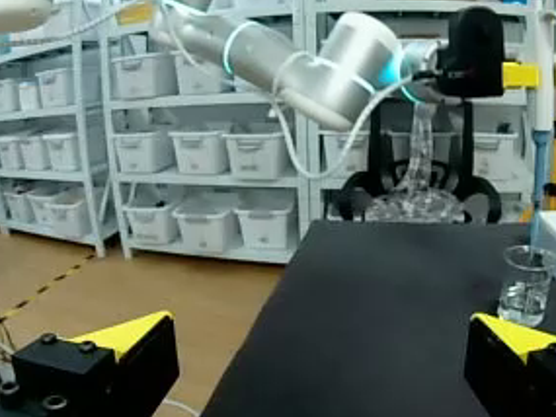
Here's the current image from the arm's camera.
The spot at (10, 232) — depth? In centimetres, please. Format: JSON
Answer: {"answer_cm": 292.4}
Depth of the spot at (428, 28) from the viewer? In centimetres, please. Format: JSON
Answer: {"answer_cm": 196.6}
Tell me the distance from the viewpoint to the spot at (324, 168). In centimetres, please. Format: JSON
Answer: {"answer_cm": 197.0}
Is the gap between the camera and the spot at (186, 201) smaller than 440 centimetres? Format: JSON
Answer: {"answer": true}
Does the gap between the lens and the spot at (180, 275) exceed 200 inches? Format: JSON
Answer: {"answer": false}
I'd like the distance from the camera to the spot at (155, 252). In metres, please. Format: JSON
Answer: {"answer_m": 2.513}
